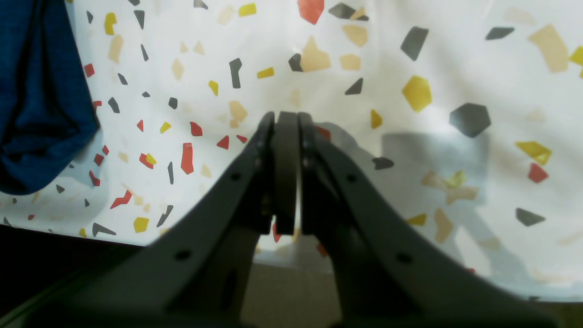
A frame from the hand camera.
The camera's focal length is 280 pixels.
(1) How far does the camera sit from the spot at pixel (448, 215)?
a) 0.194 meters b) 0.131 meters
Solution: b
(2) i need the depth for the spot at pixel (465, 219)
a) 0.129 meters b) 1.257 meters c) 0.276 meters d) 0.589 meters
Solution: a
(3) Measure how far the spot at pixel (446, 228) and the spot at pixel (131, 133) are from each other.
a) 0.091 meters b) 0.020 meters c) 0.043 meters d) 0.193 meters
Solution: d
